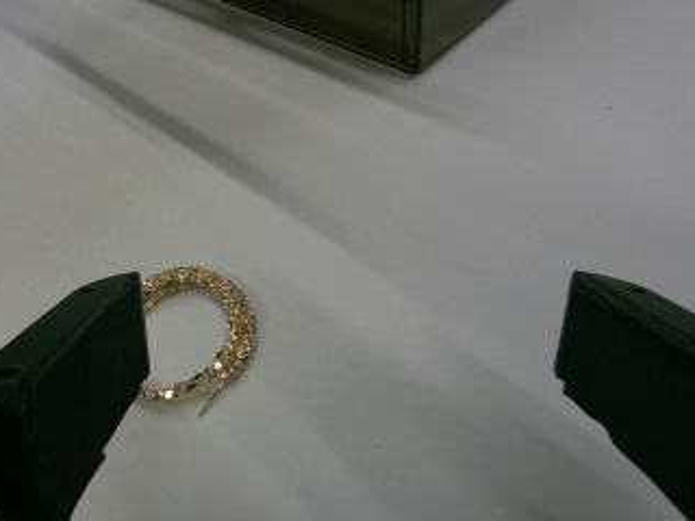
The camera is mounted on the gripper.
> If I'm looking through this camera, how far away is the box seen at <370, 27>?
Roughly 20.7 cm
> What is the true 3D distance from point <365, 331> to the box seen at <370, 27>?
Roughly 13.9 cm
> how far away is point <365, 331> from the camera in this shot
Roughly 14.1 cm
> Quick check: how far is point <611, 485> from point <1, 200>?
Roughly 23.7 cm
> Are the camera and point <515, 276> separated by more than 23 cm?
No
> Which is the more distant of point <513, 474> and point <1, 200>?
Point <1, 200>
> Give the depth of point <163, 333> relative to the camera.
Roughly 14.6 cm
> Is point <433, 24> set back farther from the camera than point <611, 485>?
Yes
